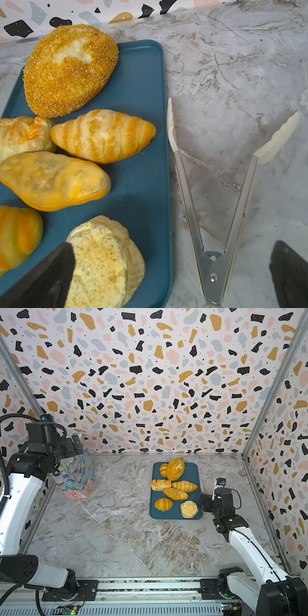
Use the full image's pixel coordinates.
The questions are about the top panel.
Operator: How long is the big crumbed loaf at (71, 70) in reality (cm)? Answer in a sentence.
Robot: In the real world, the longest dimension of the big crumbed loaf at (71, 70) is about 14.3 cm.
